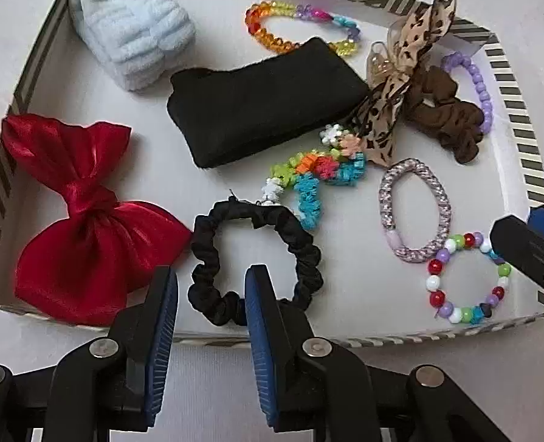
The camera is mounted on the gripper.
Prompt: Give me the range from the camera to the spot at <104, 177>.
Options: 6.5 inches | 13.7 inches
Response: 6.5 inches

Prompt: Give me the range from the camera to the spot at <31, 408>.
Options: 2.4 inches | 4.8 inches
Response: 2.4 inches

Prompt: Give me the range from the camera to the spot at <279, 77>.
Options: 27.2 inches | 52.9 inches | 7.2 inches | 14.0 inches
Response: 7.2 inches

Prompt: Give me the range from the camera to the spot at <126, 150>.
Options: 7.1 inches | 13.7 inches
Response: 7.1 inches

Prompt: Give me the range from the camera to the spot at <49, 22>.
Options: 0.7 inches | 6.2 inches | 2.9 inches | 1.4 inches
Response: 6.2 inches

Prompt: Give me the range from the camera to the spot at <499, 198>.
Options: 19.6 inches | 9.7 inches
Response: 9.7 inches

